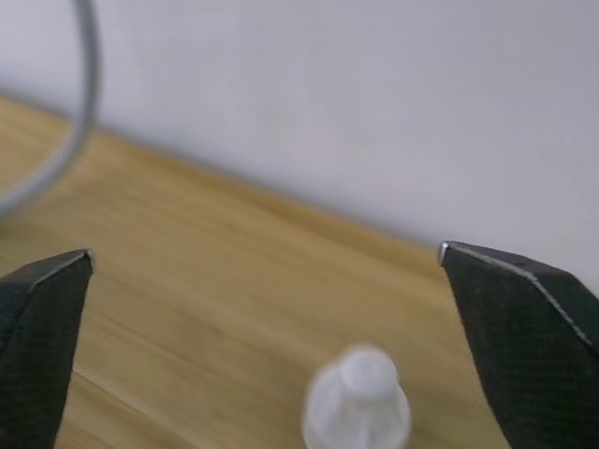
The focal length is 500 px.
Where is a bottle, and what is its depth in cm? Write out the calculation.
Location: (356, 422)
Edge pixels: (306, 404), (409, 424)
Size in the image = sqrt((409 - 306)^2 + (424 - 404)^2) = 105 px
True size: about 3.0 cm
Depth = focal length * true size / size in the image = 500 * 3.0 / 105 = 14.3 cm
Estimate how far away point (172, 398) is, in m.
0.165
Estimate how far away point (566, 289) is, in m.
0.072
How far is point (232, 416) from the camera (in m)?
0.161
